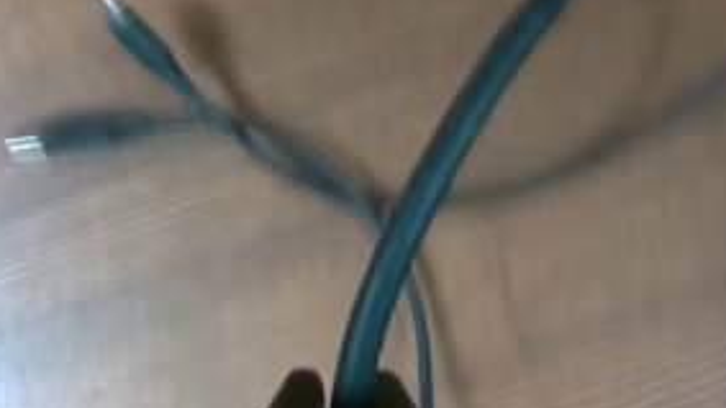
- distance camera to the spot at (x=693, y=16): 281 millimeters.
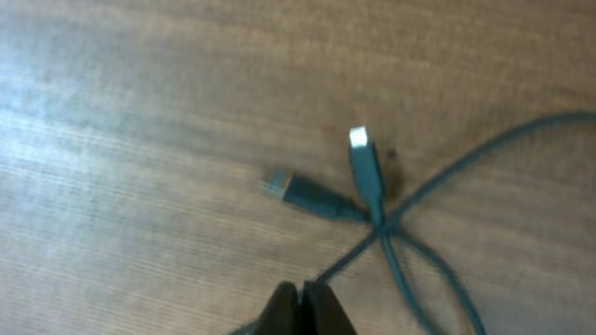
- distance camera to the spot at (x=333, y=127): 213 millimeters.
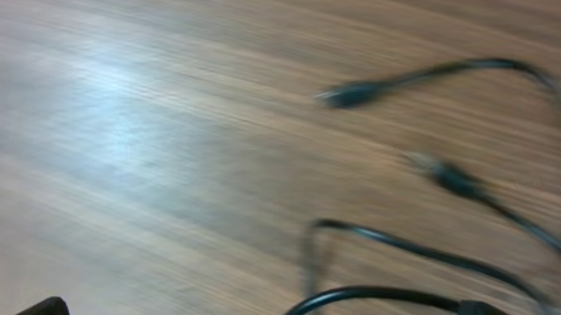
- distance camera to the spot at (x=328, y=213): 192 millimeters.
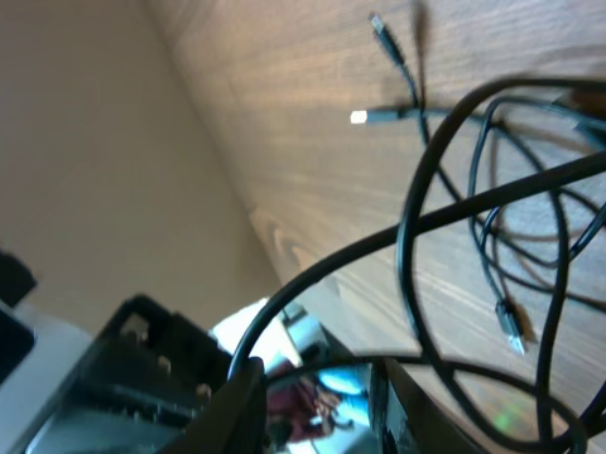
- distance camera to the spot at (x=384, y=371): 87 millimeters.
